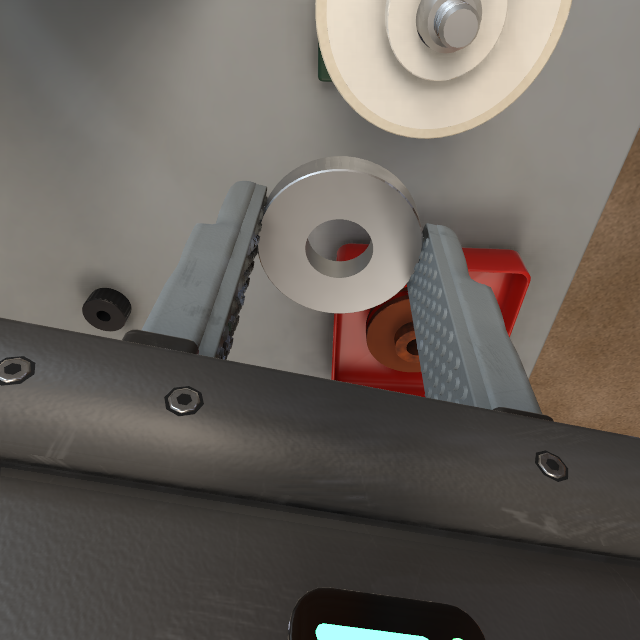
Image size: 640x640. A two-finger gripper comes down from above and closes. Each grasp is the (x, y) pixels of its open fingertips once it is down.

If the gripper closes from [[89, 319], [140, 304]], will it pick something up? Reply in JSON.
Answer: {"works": true}

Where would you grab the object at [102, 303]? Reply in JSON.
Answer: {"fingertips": [[77, 289], [140, 322]]}

